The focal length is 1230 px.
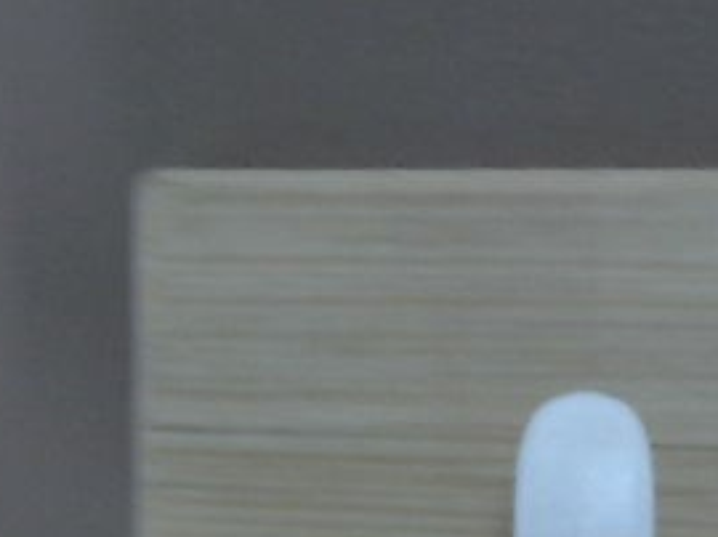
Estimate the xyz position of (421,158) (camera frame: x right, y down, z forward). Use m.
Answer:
(0.011, -0.019, 0.207)

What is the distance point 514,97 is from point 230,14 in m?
0.05

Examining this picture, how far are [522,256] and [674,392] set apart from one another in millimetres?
31

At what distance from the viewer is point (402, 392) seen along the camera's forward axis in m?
0.19

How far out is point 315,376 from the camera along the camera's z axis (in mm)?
196

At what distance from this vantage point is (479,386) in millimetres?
190

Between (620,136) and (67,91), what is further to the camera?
(67,91)

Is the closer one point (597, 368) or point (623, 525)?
point (623, 525)

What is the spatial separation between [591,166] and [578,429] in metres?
0.07

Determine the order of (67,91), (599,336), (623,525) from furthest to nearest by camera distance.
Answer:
(67,91), (599,336), (623,525)

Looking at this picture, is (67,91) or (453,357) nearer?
(453,357)

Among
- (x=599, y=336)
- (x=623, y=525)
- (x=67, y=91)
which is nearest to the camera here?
(x=623, y=525)

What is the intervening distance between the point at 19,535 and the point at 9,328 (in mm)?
37

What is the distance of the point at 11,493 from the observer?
0.742 ft

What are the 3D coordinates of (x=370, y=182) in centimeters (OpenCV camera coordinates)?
(0.2, -1.4, 19.4)

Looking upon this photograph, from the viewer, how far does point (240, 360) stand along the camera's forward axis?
199 millimetres

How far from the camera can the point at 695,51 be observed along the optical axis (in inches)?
7.73

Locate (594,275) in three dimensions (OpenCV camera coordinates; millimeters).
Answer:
(36, 1, 185)

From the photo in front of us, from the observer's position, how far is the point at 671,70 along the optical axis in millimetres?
197

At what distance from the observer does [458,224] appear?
0.19m

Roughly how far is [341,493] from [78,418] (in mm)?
55

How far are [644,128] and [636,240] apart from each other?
2.4 cm

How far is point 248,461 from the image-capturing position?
0.651 feet
